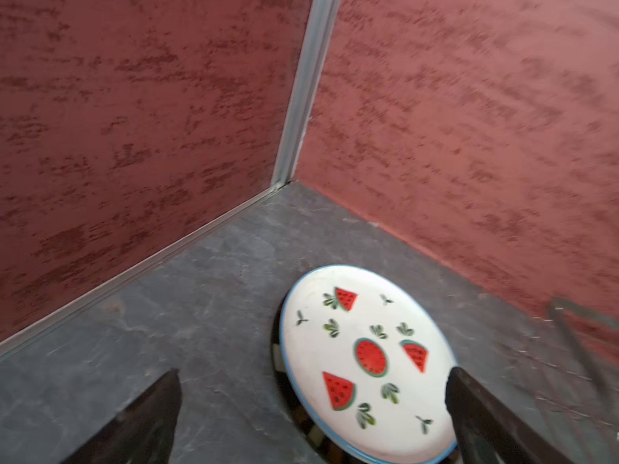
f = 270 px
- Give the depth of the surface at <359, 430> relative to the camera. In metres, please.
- 0.226 metres
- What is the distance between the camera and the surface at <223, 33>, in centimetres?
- 32.1 centimetres
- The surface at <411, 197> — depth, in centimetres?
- 52.9 centimetres
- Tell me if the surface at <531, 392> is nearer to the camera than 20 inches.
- Yes
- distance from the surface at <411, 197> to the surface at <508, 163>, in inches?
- 6.4 inches
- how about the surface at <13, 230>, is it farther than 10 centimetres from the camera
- Yes
